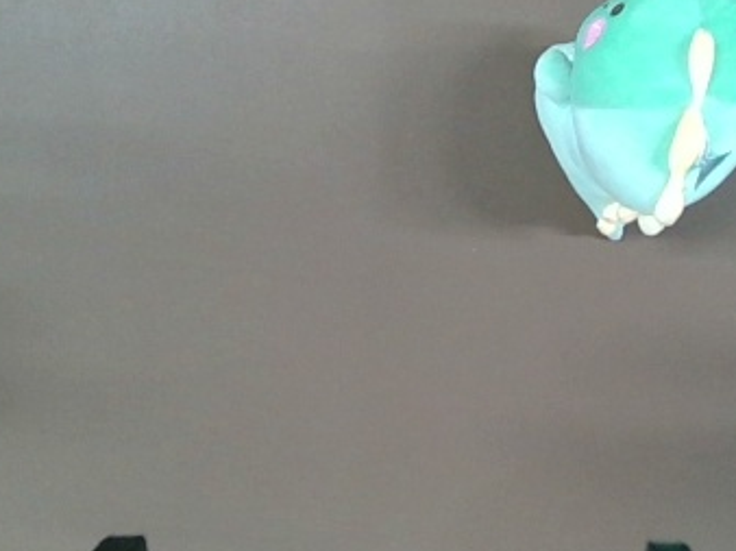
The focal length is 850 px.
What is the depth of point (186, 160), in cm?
58.8
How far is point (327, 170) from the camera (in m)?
0.59
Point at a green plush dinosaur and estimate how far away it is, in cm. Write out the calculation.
Location: (656, 101)
Edges: (590, 13), (723, 174)
Span in pixels = sqrt((723 - 590)^2 + (174 - 13)^2) = 209 px
Real span: about 10.7 cm
Distance from the camera = focal length * real span / span in pixels = 850 * 10.7 / 209 = 43.5 cm
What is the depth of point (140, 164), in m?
0.59
